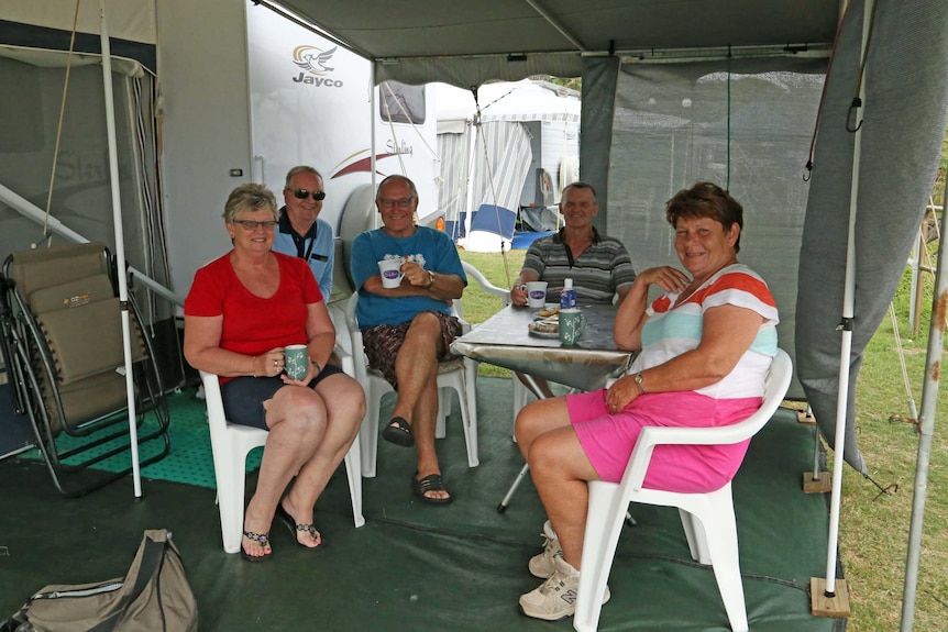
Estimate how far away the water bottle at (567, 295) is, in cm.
262.3
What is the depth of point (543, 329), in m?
2.54
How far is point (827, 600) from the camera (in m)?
2.24
